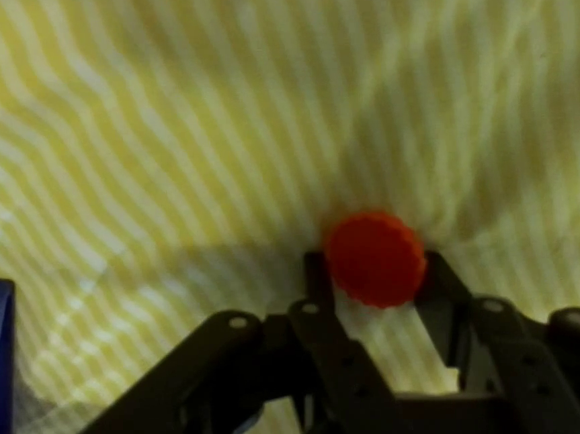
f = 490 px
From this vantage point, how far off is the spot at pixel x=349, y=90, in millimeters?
131 mm
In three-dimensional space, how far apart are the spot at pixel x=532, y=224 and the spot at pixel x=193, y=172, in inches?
4.1 in
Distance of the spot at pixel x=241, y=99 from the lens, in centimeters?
13.1 cm
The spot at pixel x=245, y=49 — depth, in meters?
0.125 m
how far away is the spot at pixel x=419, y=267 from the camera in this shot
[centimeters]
14.6 cm
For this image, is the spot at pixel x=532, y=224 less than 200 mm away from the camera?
yes
